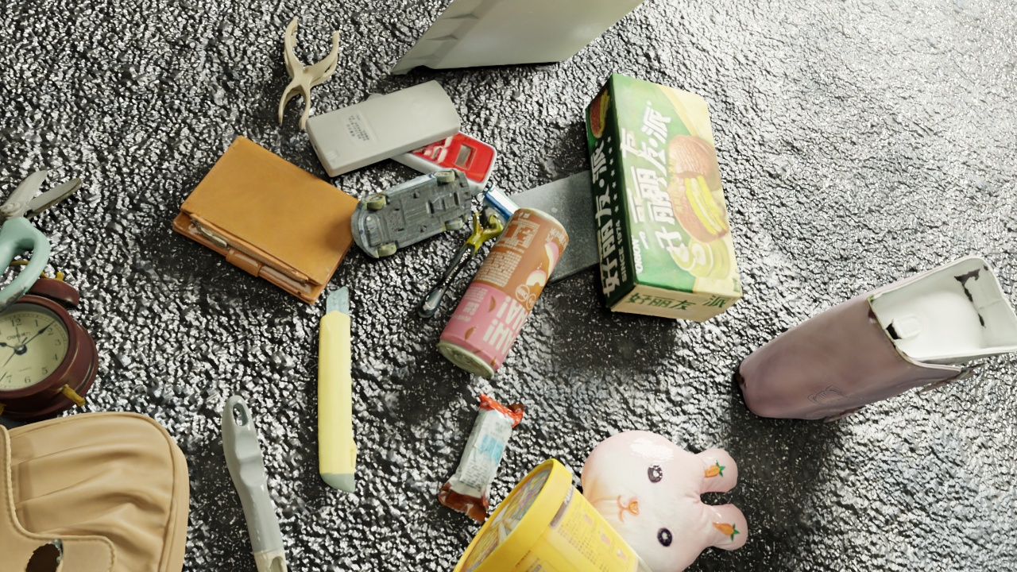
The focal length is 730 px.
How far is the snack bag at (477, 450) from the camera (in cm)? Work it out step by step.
Endpoints: (499, 403), (459, 512)
Physical size: about 9.7 cm
Size in the image = sqrt((499 - 459)^2 + (512 - 403)^2) = 116 px
Depth = focal length * physical size / size in the image = 730 * 9.7 / 116 = 61.0 cm
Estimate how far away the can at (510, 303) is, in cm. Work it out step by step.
Endpoints: (546, 212), (459, 368)
Physical size: about 15.5 cm
Size in the image = sqrt((546 - 459)^2 + (368 - 212)^2) = 179 px
Depth = focal length * physical size / size in the image = 730 * 15.5 / 179 = 63.2 cm
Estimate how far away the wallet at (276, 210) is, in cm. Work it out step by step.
Endpoints: (201, 180), (343, 258)
Physical size: about 13.8 cm
Size in the image = sqrt((343 - 201)^2 + (258 - 180)^2) = 162 px
Depth = focal length * physical size / size in the image = 730 * 13.8 / 162 = 62.2 cm
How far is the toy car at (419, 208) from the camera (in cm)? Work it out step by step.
Endpoints: (352, 235), (470, 191)
Physical size: about 11.2 cm
Size in the image = sqrt((470 - 352)^2 + (235 - 191)^2) = 126 px
Depth = focal length * physical size / size in the image = 730 * 11.2 / 126 = 64.9 cm
